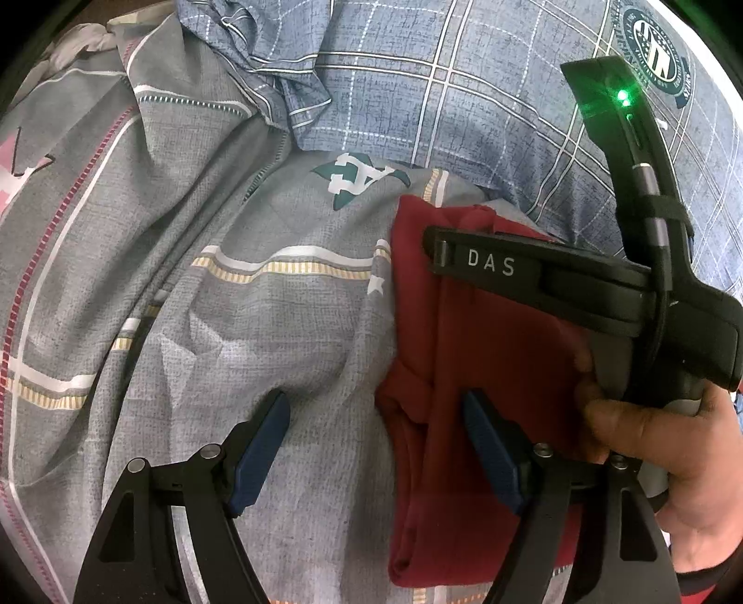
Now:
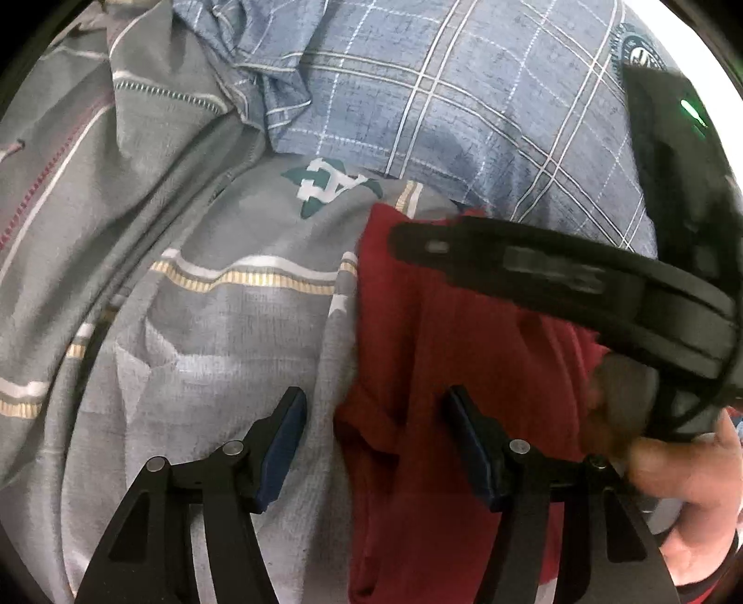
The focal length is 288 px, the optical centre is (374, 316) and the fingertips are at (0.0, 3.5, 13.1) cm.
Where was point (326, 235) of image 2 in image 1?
[359, 224]
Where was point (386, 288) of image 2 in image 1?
[419, 271]
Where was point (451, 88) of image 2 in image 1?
[465, 76]
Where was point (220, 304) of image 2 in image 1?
[263, 292]
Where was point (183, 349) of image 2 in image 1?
[228, 336]
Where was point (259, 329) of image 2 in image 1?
[301, 313]
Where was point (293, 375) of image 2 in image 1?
[335, 355]
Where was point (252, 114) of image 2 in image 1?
[276, 116]
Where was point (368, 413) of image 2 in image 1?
[408, 386]
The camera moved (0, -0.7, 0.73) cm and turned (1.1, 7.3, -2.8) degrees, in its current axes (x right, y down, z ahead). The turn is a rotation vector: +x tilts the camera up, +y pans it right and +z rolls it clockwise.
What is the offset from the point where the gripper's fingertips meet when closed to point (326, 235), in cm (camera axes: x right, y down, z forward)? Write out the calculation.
In image 1: (359, 224)
Lens distortion: small
Corrected for the turn = (359, 224) rotated by (-1.1, -7.3, 2.8) degrees = (326, 227)
Shift in y = 227 - 235 = -8 px, too small to triangulate
Estimated depth ≈ 17.0 cm
Right of the camera ≈ -3.0 cm
Down from the camera ≈ -5.0 cm
From the fingertips = (right, down, depth) - fingertips = (-3.0, -5.0, 17.0) - (0.0, 3.5, 13.1) = (-3.0, -8.5, 3.9) cm
If I closed now, would that point be between the fingertips? no
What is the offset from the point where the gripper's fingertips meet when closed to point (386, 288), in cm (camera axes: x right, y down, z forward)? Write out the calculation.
In image 1: (419, 271)
Lens distortion: too large to triangulate
Estimated depth ≈ 14.5 cm
Right of the camera = (x - centre x) × depth / focal length = (386 - 374) × 14.5 / 288 = 0.6 cm
Down from the camera = (y - centre y) × depth / focal length = (288 - 316) × 14.5 / 288 = -1.4 cm
From the fingertips = (right, down, depth) - fingertips = (0.6, -1.4, 14.5) - (0.0, 3.5, 13.1) = (0.6, -4.9, 1.4) cm
If I closed now, would that point be between the fingertips? no
